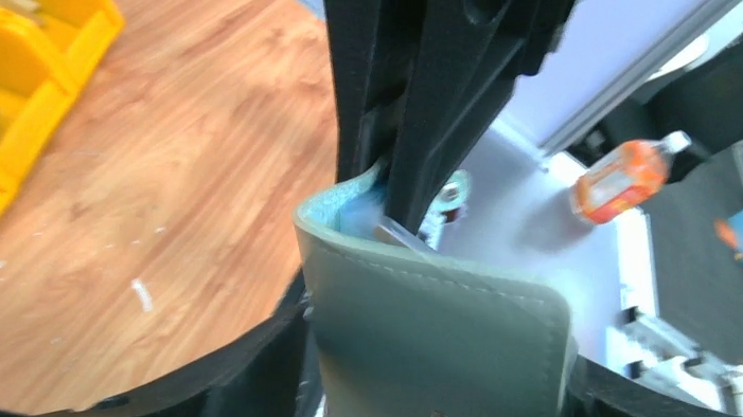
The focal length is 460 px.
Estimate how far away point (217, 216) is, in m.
0.49
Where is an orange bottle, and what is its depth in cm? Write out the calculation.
Pixel: (624, 179)
Edge pixels: (613, 149), (647, 198)
Apparent size = √((647 - 613)² + (198 - 149)²) = 60 px
True size ≈ 10.2 cm
Distance from the camera = focal length · true size / apparent size = 460 · 10.2 / 60 = 78.2 cm
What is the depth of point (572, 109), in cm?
82.9
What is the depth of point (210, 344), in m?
0.42
